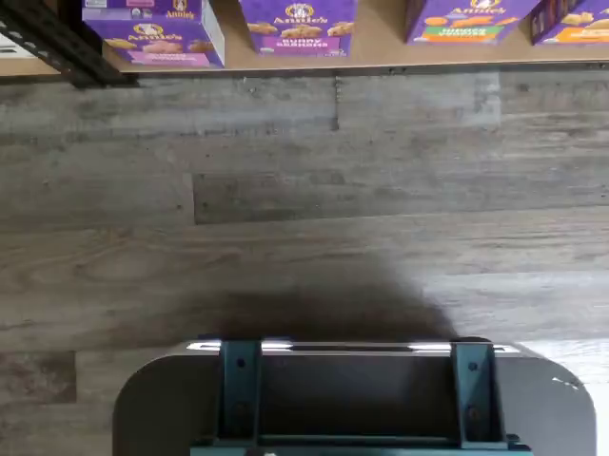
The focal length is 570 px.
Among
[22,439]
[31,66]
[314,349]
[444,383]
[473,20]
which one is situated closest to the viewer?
[444,383]

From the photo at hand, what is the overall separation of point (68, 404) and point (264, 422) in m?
0.483

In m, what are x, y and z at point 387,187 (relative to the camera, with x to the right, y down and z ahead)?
(0.122, -0.083, 0.933)

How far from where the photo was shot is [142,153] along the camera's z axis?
939 mm

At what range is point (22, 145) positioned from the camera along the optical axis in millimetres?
941

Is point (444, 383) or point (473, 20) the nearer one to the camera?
point (444, 383)

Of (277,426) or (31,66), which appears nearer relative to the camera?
(277,426)

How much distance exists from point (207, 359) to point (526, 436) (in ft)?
1.121

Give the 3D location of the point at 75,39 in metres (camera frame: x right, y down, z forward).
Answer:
(-0.297, -0.249, 0.724)

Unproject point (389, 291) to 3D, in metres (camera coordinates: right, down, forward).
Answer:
(0.125, 0.086, 0.929)

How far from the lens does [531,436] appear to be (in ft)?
1.974

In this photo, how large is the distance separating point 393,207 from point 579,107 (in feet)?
1.122

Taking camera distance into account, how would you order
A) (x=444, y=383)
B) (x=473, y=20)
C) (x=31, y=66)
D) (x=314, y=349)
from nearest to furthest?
1. (x=444, y=383)
2. (x=314, y=349)
3. (x=473, y=20)
4. (x=31, y=66)

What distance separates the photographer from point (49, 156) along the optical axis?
0.940 metres

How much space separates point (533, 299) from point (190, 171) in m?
0.593

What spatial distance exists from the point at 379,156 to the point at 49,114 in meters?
0.541

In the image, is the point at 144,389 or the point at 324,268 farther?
the point at 324,268

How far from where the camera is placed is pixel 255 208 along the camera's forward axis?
3.065 ft

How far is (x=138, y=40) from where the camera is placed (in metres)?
0.735

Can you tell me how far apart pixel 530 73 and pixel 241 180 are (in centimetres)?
50.2

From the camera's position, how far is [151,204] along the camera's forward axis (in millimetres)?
937

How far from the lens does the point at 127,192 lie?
36.93 inches

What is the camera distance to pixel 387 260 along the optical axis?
930 mm
